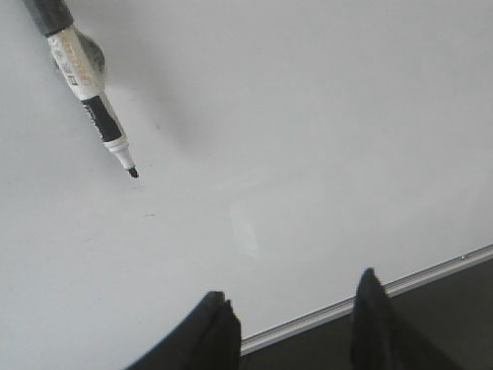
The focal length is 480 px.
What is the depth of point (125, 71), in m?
0.312
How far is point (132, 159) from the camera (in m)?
0.340
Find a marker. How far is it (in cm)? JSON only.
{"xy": [86, 84], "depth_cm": 28.5}
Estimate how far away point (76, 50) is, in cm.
27.7
